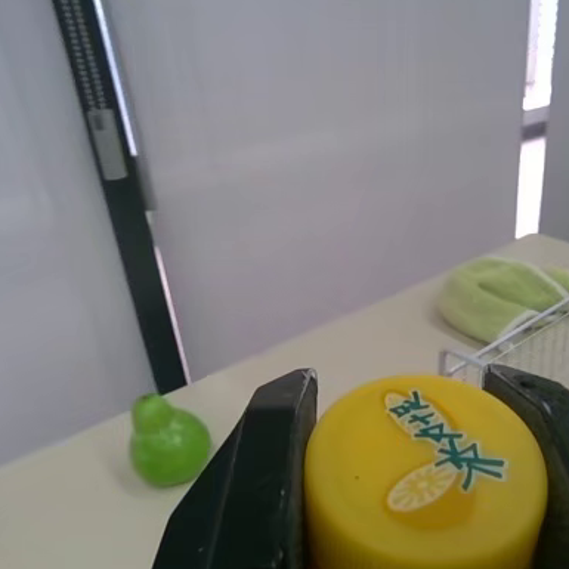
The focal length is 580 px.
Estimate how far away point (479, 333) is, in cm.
70.5
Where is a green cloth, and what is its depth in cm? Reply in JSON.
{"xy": [491, 294], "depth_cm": 70.3}
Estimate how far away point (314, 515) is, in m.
0.070
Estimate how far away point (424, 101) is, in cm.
94.5
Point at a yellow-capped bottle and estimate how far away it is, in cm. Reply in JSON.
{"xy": [426, 484], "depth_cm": 7.0}
